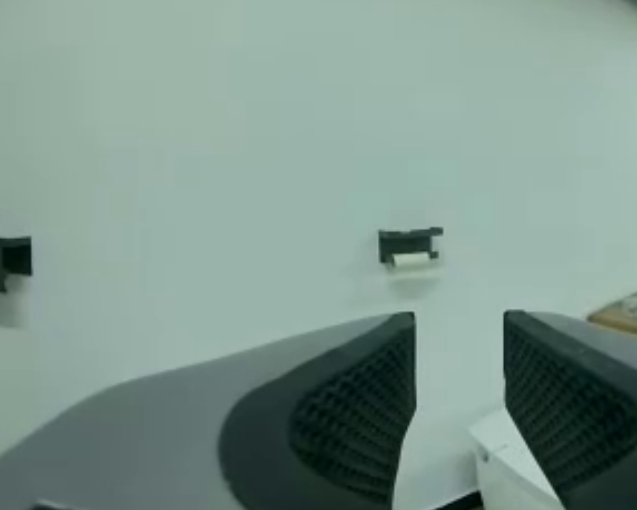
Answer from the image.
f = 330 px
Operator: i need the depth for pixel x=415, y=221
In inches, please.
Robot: About 41.7in
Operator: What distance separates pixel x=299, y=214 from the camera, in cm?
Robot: About 101.9cm
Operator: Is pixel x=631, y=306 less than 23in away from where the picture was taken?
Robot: Nope
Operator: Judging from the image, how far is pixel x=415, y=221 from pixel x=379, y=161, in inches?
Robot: About 8.9in
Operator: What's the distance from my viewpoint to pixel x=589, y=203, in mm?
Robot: About 1150mm
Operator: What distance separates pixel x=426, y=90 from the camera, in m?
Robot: About 1.007m
